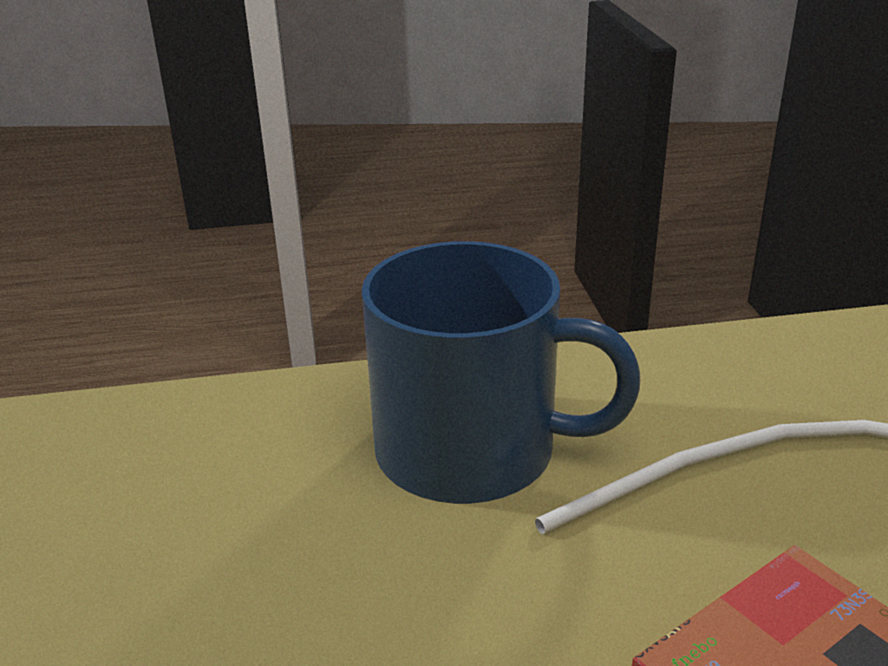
Please tell me the depth of point (x=821, y=581) as seen from the camera.
0.331 m
What's farther from the viewpoint: the mug seen at (x=477, y=383) or point (x=859, y=429)?
point (x=859, y=429)
Compare point (x=453, y=476) with point (x=9, y=243): which one is closer to the camera?
point (x=453, y=476)
